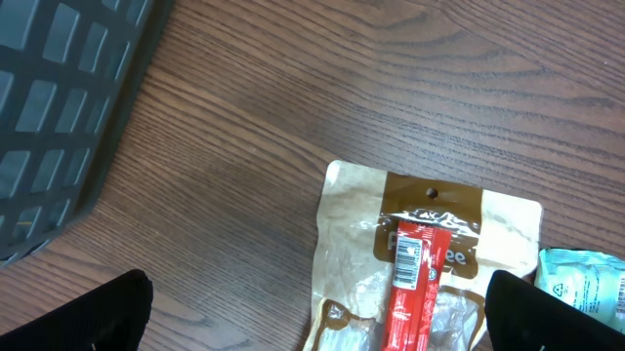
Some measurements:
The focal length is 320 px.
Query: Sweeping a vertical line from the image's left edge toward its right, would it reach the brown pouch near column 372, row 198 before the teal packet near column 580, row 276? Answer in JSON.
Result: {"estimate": "yes"}
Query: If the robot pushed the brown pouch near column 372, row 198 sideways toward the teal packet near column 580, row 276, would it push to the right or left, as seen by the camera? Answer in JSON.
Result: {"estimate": "right"}
